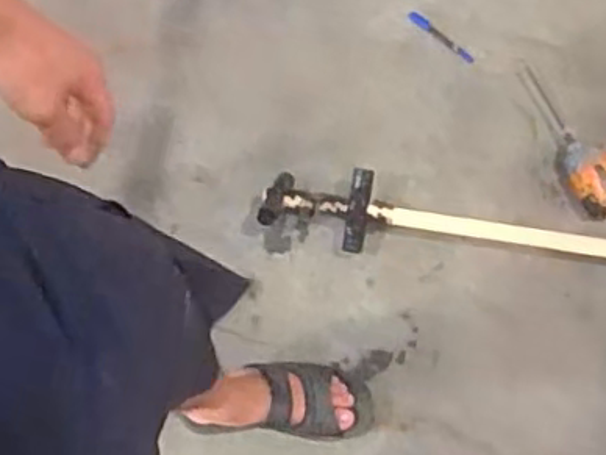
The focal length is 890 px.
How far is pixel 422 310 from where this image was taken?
4.472 feet

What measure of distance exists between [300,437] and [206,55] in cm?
66.4

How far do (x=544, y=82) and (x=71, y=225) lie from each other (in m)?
1.099

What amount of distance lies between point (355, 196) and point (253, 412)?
35.3 cm

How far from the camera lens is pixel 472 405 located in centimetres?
132.0

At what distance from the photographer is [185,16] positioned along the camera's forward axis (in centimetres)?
156.9

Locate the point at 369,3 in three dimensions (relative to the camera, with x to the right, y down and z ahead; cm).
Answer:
(11.5, -38.4, 154.7)

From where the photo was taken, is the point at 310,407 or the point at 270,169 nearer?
the point at 310,407

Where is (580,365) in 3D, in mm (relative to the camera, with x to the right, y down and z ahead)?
(421, 209, 1333)

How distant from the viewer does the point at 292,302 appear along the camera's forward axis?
1.378 m

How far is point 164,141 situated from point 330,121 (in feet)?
0.897

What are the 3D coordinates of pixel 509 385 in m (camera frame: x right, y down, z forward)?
(0.313, 0.238, 1.328)

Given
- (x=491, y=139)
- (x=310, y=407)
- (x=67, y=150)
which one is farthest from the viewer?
(x=491, y=139)

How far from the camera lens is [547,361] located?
133.6cm

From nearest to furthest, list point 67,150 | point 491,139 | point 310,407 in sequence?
point 67,150, point 310,407, point 491,139

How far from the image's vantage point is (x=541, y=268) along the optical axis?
54.08 inches

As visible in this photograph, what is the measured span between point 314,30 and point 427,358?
0.602m

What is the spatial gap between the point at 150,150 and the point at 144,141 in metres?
0.019

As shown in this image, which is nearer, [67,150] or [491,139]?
[67,150]

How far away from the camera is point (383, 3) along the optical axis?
1.542 m

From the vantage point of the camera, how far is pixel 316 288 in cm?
138.5

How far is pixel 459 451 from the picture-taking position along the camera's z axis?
130.2 centimetres
